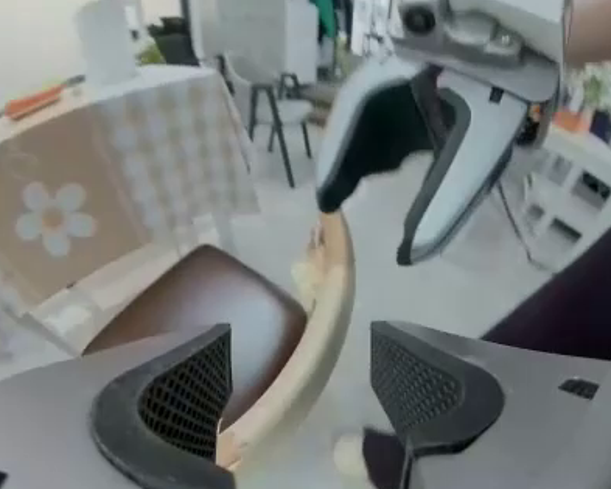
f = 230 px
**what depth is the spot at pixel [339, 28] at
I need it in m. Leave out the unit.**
2.59

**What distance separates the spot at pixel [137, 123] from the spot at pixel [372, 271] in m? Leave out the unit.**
0.99

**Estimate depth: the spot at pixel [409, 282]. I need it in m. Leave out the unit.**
1.00

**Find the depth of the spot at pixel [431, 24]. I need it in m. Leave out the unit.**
0.08

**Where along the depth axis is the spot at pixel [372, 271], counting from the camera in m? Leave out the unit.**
1.04

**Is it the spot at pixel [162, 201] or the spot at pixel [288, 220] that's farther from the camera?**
spot at pixel [288, 220]

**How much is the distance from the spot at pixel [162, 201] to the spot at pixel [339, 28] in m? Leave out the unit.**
3.79

